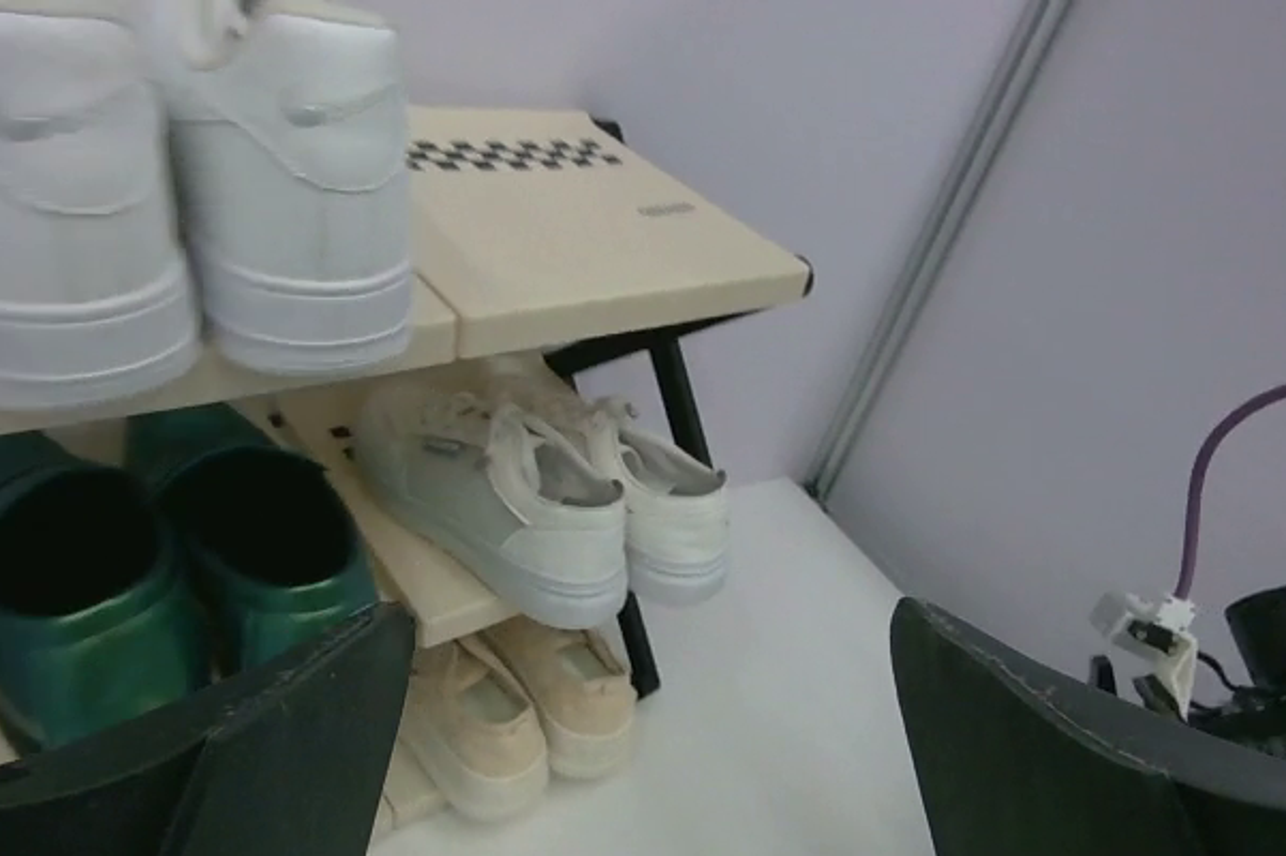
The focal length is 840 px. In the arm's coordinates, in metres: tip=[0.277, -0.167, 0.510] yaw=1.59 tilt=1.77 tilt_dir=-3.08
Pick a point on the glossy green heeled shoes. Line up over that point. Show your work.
Glossy green heeled shoes: pixel (75, 653)
Spot straight below the gripper: below the picture
Offset right in the picture ≈ -0.182 m
Offset up in the picture ≈ 0.107 m
Picture right, in the arm's axes = (cos(yaw), sin(yaw)) = (cos(1.59), sin(1.59)) = (-0.019, 1.000)
Picture up, in the arm's axes = (-sin(yaw), cos(yaw)) = (-1.000, -0.019)
Move = offset right × picture right + offset up × picture up = -0.182 × (-0.019, 1.000) + 0.107 × (-1.000, -0.019) = (-0.104, -0.184) m
Goal = tip + move = (0.277, -0.167) + (-0.104, -0.184) = (0.173, -0.351) m
Length of the move = √((-0.104)² + (-0.184)²) = 0.211 m
Lined up before the move (within 0.02 m)? 0.211 ≥ 0.02, so no
